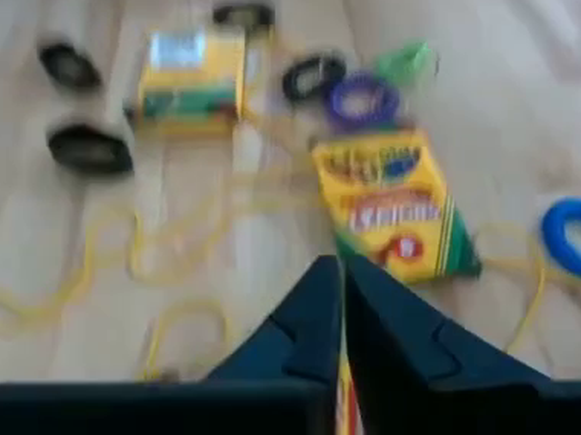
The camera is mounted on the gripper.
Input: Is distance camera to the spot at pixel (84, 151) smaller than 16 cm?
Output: No
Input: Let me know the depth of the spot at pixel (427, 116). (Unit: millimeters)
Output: Somewhere near 333 mm.
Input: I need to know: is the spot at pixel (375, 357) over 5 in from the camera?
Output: No
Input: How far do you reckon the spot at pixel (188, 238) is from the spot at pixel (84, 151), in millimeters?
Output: Around 85 mm, point to point.
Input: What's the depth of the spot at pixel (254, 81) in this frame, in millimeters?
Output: Roughly 356 mm from the viewpoint.
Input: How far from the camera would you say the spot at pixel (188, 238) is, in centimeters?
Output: It's about 27.7 cm away.
